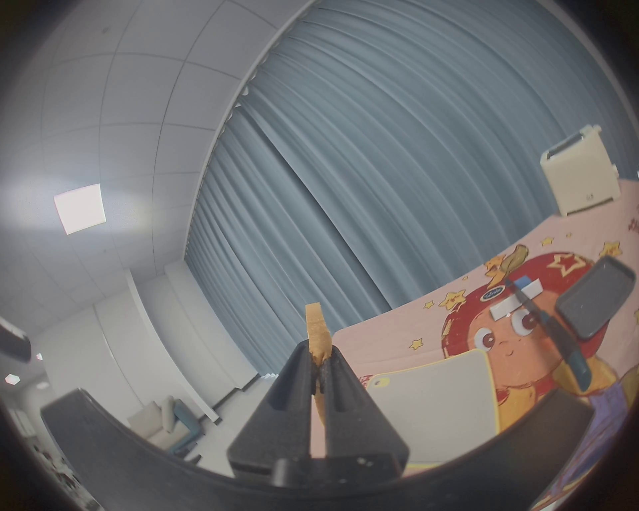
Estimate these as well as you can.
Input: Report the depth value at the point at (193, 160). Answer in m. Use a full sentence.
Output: From where the picture was taken, the point at (193, 160) is about 1.582 m away.
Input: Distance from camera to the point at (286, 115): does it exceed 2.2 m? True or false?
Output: False.
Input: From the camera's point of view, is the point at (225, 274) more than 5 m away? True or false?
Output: False.
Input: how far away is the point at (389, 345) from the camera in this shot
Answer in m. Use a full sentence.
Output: From the viewpoint of this photo, the point at (389, 345) is 0.420 m away.
